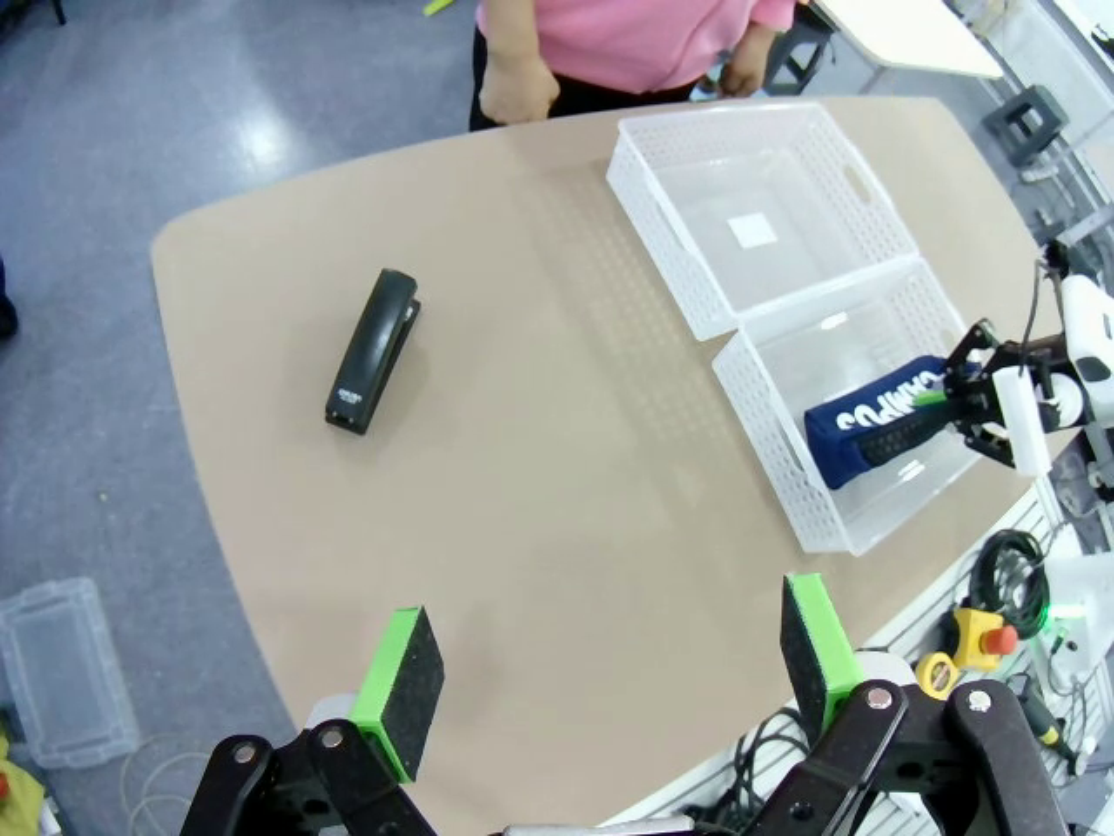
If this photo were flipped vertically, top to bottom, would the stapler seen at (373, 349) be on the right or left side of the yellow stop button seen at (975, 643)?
left
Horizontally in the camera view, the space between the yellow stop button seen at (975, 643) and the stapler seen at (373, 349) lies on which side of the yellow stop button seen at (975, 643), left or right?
left
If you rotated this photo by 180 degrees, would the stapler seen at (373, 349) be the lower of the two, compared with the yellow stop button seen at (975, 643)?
yes
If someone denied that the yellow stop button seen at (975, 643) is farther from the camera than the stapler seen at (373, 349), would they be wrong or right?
wrong
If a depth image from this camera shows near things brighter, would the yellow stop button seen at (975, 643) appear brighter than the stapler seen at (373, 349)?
no
